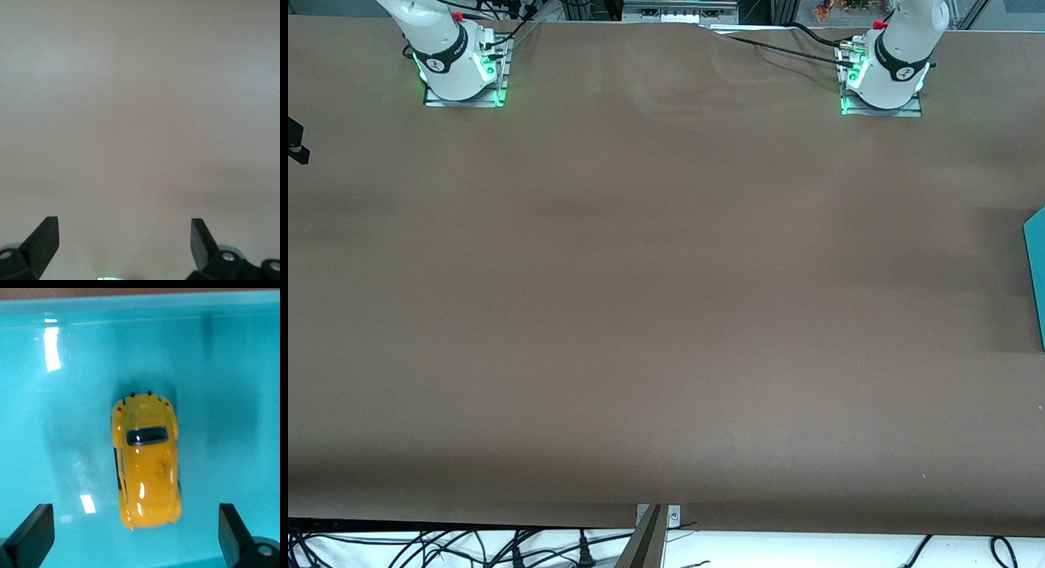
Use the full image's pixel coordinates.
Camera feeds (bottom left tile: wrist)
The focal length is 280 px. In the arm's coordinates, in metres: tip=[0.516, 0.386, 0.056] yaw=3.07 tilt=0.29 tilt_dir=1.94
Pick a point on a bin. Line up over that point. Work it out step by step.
Bin: at (6, 408)
Going straight down, the gripper lands at: (135, 494)
Gap right in the picture ≈ -0.082 m
Gap up in the picture ≈ 0.049 m
Picture right, in the arm's axes = (cos(yaw), sin(yaw)) = (cos(3.07), sin(3.07)) = (-0.997, 0.072)
Picture up, in the arm's axes = (-sin(yaw), cos(yaw)) = (-0.072, -0.997)
Move = gap right * picture right + gap up * picture up = -0.082 * (-0.997, 0.072) + 0.049 * (-0.072, -0.997) = (0.078, -0.055) m
Target = tip + move = (0.516, 0.386) + (0.078, -0.055) = (0.594, 0.331) m
Length of the move = sqrt(0.078^2 + (-0.055)^2) = 0.095 m
Lined up to begin with (within 0.02 m)? 0.095 >= 0.02, so no
